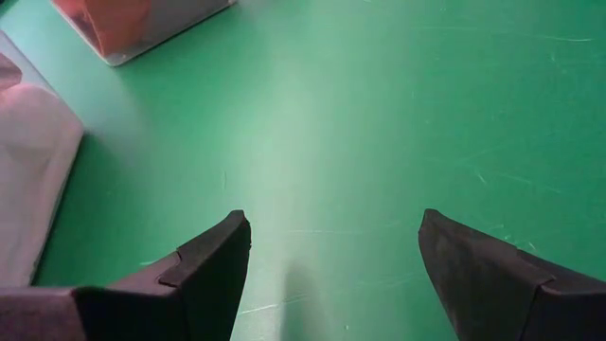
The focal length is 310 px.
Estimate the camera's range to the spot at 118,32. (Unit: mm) 262mm
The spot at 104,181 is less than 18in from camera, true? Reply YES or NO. YES
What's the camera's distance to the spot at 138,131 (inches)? 8.7in
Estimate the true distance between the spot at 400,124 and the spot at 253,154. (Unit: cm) 9.1cm
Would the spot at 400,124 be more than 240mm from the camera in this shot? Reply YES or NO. NO
